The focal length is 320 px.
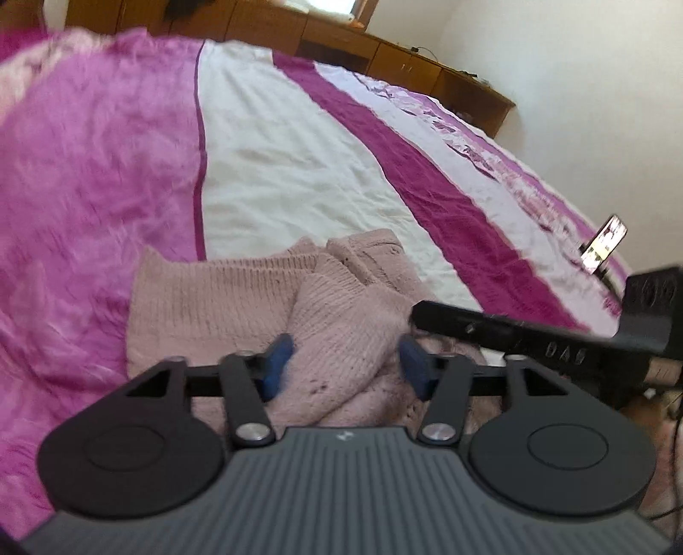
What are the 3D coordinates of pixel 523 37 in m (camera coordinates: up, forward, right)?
(1.799, 1.755, 1.410)

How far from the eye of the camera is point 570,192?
5.561 ft

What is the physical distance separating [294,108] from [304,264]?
0.504m

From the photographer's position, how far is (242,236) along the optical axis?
291 mm

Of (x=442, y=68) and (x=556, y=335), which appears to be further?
(x=442, y=68)

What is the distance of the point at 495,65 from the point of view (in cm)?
203.6

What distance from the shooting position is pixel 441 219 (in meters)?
0.464

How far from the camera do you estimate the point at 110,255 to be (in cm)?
20.9

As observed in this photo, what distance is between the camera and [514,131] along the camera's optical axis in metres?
2.018

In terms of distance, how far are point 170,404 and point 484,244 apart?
1.590 feet

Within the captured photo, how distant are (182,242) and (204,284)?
0.085 metres

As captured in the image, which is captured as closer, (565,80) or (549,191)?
(549,191)

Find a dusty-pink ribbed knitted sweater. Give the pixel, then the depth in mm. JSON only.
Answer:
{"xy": [221, 299], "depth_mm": 197}

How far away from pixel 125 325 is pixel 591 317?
62.7cm

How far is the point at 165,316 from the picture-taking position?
0.171 m

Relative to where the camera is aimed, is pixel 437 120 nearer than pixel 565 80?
Yes

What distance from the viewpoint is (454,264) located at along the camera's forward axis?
39.7cm

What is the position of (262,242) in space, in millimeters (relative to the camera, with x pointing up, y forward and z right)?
(20, 294, -79)
